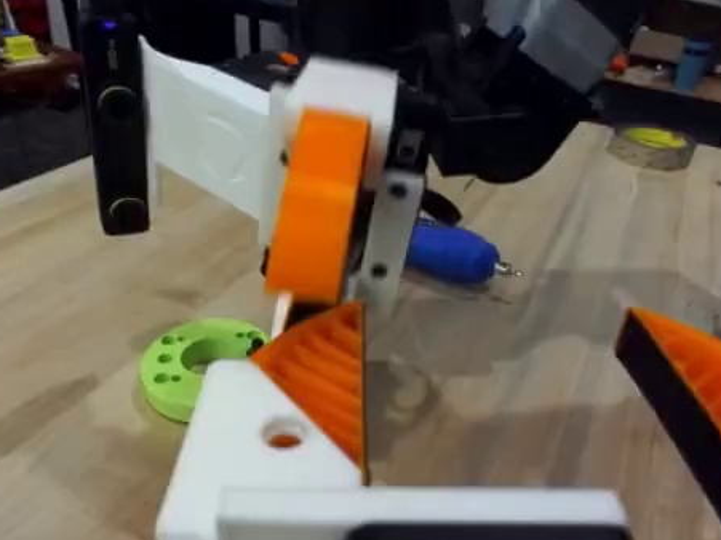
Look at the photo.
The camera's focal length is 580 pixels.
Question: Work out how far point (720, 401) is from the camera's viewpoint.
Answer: Approximately 15.6 centimetres

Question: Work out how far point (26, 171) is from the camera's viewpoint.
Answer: Approximately 270.9 centimetres

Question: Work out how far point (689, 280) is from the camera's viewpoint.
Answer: Approximately 54.1 centimetres

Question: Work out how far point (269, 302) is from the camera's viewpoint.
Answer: Approximately 47.8 centimetres

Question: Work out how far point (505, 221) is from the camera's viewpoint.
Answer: Approximately 62.2 centimetres

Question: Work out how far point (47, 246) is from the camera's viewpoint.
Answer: Approximately 53.0 centimetres

